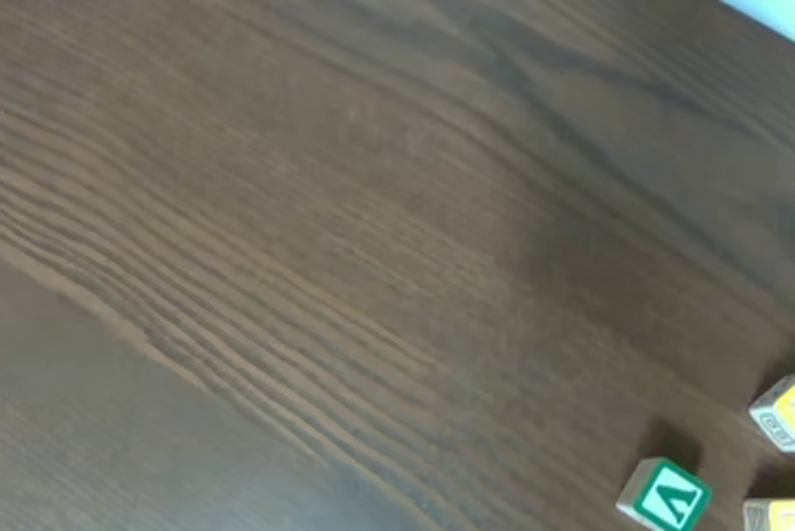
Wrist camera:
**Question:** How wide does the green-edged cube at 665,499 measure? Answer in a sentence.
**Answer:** My estimate is 0.036 m.

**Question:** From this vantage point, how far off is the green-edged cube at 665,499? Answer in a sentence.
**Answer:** The green-edged cube at 665,499 sits about 0.345 m away.

